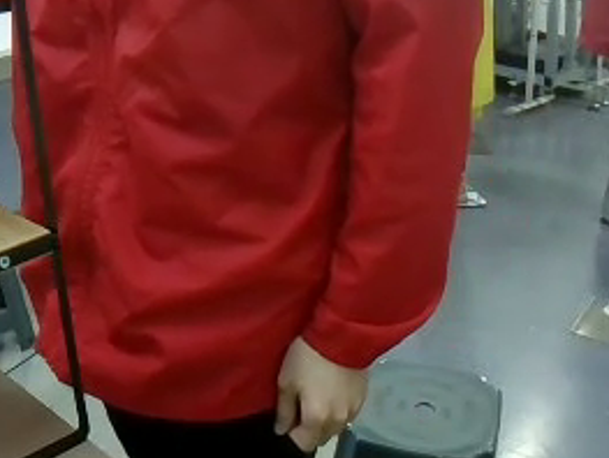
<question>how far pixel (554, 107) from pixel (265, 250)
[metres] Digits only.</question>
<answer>4.34</answer>
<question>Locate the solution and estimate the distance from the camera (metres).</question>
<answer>not in view</answer>
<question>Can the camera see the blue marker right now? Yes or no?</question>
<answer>no</answer>
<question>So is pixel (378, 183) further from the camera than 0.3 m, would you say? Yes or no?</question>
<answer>yes</answer>
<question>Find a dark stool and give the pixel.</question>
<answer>(408, 426)</answer>
